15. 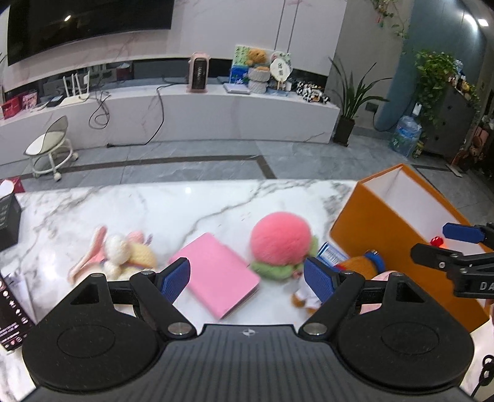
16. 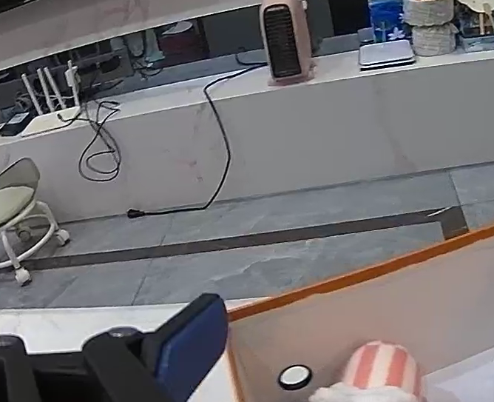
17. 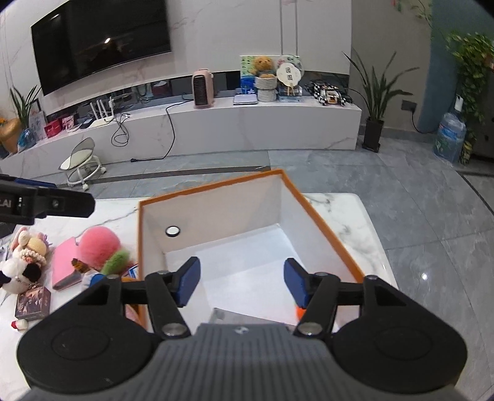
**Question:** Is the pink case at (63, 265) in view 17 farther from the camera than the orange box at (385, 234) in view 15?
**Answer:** Yes

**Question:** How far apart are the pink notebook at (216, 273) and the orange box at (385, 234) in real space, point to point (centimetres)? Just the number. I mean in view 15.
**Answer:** 23.7

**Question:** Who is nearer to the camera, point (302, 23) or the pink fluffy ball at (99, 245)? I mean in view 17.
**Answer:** pink fluffy ball at (99, 245)

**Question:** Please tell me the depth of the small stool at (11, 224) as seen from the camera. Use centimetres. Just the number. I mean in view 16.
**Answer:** 148.2

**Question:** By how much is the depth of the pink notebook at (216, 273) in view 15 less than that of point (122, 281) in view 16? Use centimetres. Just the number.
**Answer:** 112.4

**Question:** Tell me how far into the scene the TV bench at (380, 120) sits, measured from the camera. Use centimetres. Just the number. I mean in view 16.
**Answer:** 142.2

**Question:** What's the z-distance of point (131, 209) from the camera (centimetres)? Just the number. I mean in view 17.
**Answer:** 46.9

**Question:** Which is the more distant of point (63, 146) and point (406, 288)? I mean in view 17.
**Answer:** point (63, 146)

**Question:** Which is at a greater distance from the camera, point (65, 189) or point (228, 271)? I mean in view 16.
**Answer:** point (65, 189)

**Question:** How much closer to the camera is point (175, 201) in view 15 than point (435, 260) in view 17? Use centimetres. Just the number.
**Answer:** 35.7

